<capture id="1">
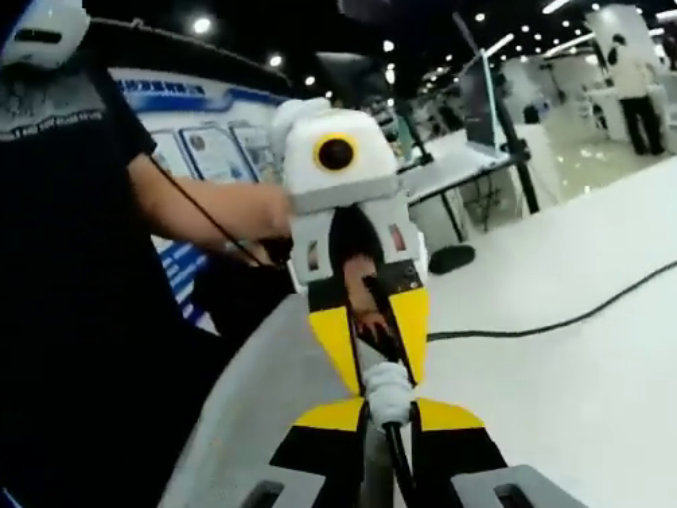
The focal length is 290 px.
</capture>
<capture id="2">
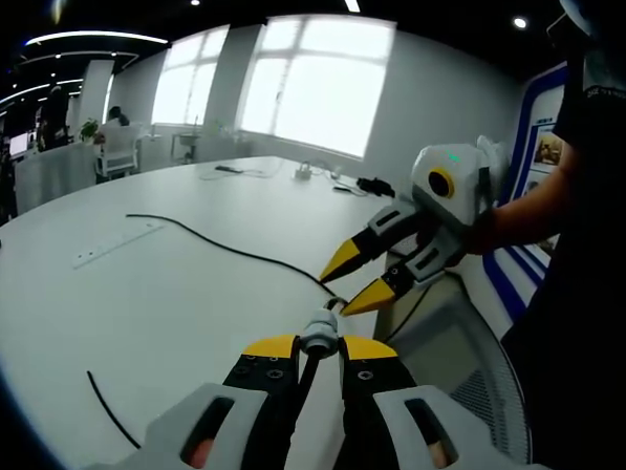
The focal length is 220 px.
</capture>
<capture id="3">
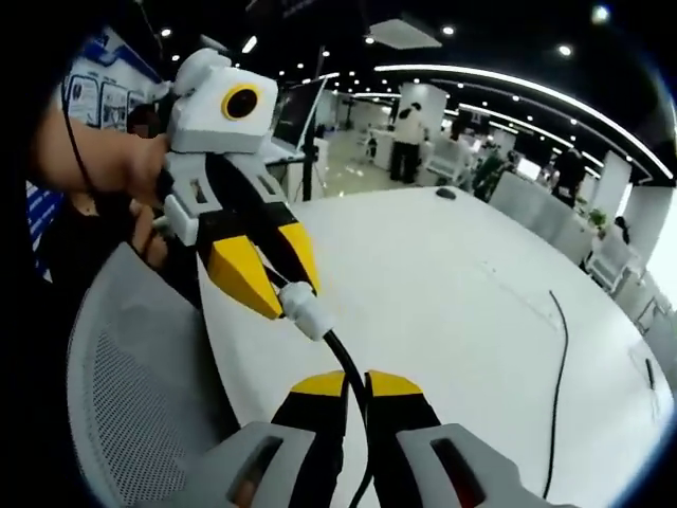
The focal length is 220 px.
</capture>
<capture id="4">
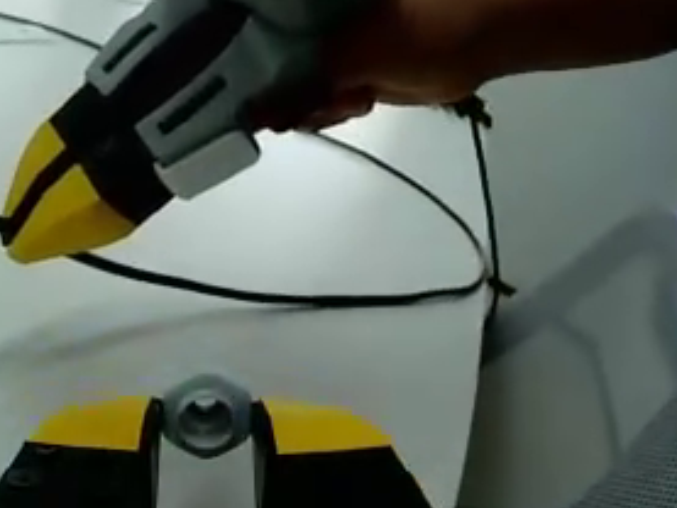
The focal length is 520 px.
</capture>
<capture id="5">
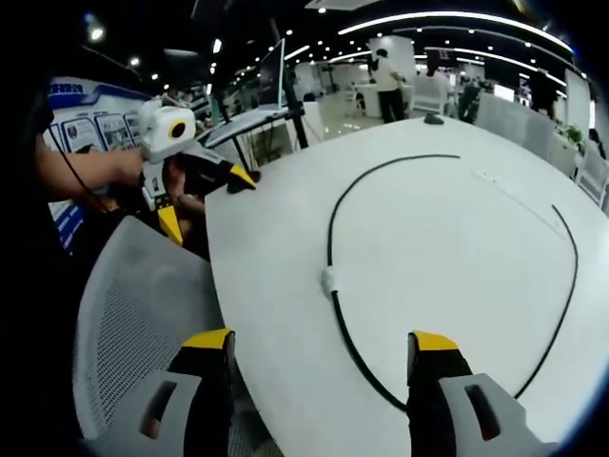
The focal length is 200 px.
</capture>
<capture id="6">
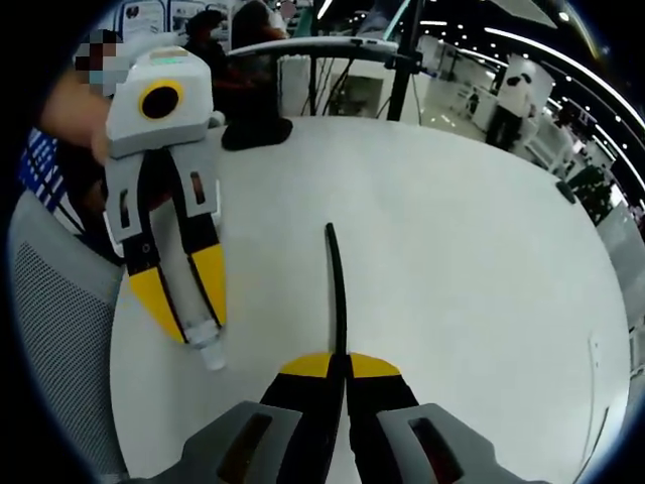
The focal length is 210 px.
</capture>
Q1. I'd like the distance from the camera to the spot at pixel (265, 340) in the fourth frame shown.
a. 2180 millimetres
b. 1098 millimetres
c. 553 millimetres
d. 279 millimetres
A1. d.

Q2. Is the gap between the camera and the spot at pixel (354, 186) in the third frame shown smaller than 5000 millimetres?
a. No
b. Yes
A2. b.

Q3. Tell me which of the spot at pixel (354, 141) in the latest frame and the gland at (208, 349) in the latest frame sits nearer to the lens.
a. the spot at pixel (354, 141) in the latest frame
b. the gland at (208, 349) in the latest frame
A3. b.

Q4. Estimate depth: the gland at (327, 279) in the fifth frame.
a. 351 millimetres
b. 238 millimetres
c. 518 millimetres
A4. b.

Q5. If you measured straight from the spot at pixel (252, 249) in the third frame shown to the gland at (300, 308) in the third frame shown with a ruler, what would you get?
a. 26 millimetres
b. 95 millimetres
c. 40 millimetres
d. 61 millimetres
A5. c.

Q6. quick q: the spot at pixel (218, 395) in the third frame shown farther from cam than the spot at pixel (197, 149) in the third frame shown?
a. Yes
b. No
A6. a.

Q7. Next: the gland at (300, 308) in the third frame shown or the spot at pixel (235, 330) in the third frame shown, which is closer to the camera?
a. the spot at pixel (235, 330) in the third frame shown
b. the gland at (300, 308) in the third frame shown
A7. b.

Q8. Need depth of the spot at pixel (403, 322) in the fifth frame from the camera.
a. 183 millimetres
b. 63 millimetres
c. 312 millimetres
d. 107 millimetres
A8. a.

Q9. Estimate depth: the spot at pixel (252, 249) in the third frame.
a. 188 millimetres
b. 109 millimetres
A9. b.

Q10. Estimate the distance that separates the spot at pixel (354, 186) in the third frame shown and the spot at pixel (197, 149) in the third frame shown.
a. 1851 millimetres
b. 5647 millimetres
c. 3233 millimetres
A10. c.

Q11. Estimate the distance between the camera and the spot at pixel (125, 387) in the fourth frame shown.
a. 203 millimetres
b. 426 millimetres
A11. a.

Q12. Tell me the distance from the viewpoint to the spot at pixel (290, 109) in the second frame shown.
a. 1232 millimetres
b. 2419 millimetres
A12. b.

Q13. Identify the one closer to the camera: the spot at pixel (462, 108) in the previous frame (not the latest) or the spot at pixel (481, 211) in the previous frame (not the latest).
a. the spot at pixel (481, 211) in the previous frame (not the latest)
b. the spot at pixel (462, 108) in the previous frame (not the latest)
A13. a.

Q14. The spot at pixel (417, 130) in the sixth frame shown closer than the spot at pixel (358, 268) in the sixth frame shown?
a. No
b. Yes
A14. a.

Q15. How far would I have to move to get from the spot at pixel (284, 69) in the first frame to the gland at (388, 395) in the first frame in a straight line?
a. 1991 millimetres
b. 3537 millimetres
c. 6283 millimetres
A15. b.

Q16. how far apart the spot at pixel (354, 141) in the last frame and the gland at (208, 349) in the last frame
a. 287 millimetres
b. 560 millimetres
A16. a.

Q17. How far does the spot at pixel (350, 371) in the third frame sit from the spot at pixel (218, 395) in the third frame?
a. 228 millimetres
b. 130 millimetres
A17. a.

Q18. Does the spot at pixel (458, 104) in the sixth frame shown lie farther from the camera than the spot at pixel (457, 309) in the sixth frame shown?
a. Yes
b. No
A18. a.

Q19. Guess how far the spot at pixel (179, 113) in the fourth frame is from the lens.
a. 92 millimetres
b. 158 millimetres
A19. b.

